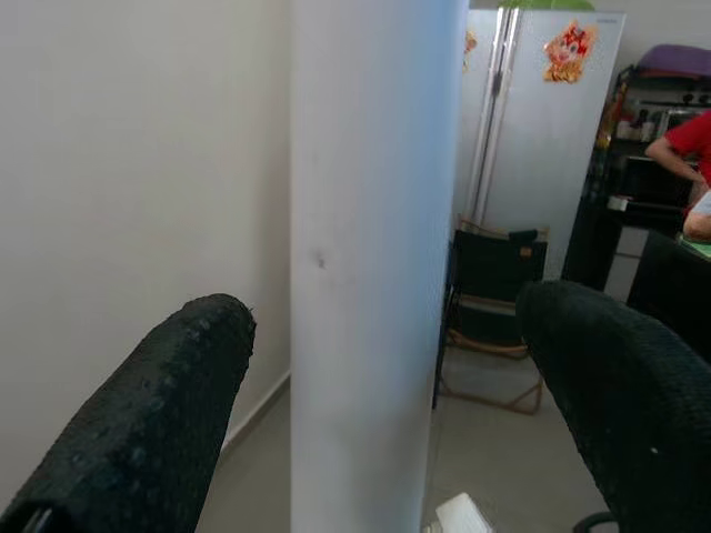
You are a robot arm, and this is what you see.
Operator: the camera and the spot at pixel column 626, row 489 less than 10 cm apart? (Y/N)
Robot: Y
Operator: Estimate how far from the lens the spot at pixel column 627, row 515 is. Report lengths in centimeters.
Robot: 6.8 cm
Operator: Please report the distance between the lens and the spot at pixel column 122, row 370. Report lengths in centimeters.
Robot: 6.8 cm
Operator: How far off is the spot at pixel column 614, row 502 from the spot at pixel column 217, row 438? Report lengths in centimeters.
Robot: 6.6 cm
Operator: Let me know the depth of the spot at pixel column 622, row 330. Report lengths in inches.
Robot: 2.9 in
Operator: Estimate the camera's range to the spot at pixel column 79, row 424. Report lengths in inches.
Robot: 2.3 in
